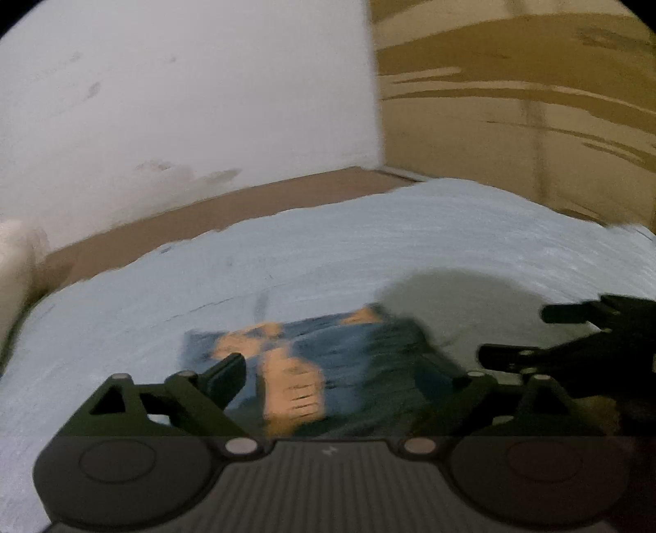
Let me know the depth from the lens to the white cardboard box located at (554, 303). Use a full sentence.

There isn't a white cardboard box in this view.

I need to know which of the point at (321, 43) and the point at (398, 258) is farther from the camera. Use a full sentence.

Between the point at (321, 43) and the point at (398, 258), the greater distance from the camera belongs to the point at (321, 43).

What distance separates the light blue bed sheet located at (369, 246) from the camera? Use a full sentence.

The light blue bed sheet located at (369, 246) appears at a camera distance of 465 mm.

